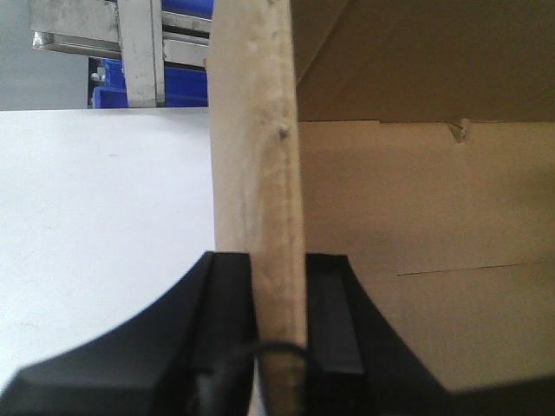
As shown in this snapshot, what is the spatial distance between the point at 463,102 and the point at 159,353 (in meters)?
0.354

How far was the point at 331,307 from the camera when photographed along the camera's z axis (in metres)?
0.088

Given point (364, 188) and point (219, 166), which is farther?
point (364, 188)

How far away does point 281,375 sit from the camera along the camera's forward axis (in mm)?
81

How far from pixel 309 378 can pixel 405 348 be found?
0.018 m

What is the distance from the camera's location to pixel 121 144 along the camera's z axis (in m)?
0.625

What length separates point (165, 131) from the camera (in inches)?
25.67

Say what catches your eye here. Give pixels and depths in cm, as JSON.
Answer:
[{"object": "box", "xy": [257, 173], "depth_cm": 9.4}]

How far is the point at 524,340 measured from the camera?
0.348 m

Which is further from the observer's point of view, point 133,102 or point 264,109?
point 133,102

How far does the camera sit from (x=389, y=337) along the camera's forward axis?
80 millimetres

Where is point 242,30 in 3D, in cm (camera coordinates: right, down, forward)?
(-0.6, -3.9, 10.7)

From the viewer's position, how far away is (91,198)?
580 mm

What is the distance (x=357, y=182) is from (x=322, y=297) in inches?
10.97

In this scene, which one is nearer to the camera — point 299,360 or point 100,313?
point 299,360

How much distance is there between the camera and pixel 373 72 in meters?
0.289

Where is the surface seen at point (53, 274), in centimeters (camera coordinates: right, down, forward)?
(-26.0, 10.4, 52.5)

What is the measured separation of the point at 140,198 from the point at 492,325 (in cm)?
44.2
